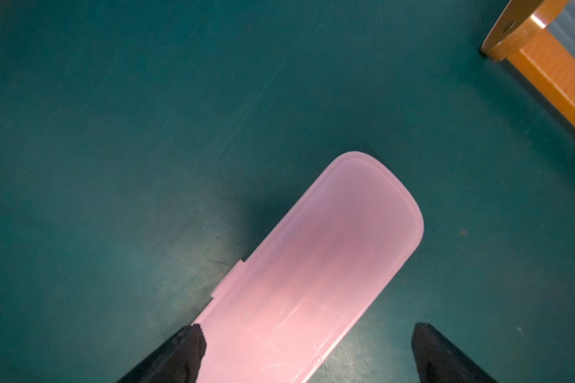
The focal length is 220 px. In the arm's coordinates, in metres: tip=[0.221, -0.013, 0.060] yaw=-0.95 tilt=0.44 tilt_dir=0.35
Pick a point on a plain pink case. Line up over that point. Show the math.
Plain pink case: at (321, 263)
Spot straight below the gripper: (299, 285)
Gap right in the picture: about 0.014 m
Gap up in the picture: about 0.013 m
Picture right, in the arm's axes = (cos(yaw), sin(yaw)) = (cos(-0.95), sin(-0.95)) = (0.582, -0.813)
Picture up, in the arm's axes = (-sin(yaw), cos(yaw)) = (0.813, 0.582)
Move = gap right * picture right + gap up * picture up = 0.014 * (0.582, -0.813) + 0.013 * (0.813, 0.582) = (0.019, -0.004) m
New position = tip + move = (0.221, -0.013) + (0.019, -0.004) = (0.240, -0.017) m
Length of the move = sqrt(0.019^2 + (-0.004)^2) = 0.019 m
Lined up already (within 0.02 m)? 0.019 < 0.02, so yes
